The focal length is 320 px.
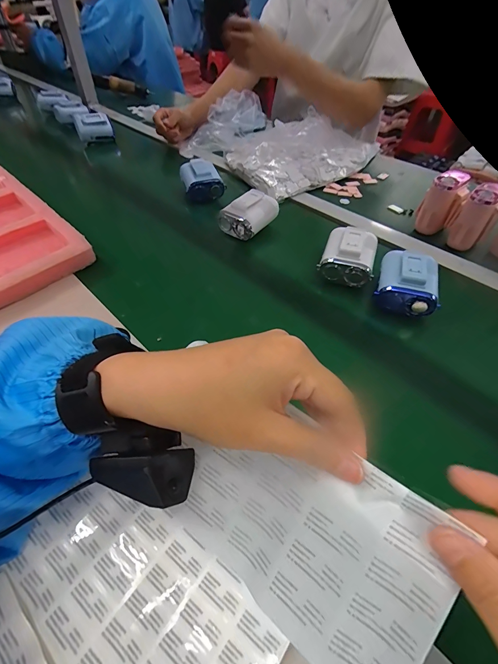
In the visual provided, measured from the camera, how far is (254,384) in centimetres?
14.5

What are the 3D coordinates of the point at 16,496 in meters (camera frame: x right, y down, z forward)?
(-0.146, 0.103, 0.199)

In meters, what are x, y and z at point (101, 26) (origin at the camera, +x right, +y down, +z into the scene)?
(-0.699, -1.445, 1.544)

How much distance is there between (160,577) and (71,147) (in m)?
1.184

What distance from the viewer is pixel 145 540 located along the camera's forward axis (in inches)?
9.17

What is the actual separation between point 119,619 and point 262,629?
92 mm

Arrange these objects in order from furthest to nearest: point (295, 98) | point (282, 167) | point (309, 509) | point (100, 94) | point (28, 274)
point (100, 94) → point (295, 98) → point (282, 167) → point (28, 274) → point (309, 509)

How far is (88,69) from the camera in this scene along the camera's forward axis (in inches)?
43.60

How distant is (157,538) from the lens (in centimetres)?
23.4

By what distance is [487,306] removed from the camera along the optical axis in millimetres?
522

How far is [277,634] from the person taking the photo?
0.201 meters

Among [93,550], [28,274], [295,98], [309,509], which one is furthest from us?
[295,98]

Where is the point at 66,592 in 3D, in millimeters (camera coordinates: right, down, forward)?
(-122, 174, 212)

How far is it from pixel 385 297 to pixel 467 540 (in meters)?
0.323

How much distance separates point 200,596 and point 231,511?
8.1 cm

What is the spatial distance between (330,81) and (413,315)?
74.3 cm

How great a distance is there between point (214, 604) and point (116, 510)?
97mm

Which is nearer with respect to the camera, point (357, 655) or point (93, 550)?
point (357, 655)

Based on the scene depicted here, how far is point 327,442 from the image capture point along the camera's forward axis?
0.498 ft

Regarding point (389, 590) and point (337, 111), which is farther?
point (337, 111)

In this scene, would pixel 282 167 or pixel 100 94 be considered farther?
pixel 100 94

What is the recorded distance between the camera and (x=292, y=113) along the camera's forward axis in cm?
110.5

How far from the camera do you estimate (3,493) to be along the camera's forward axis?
196 mm
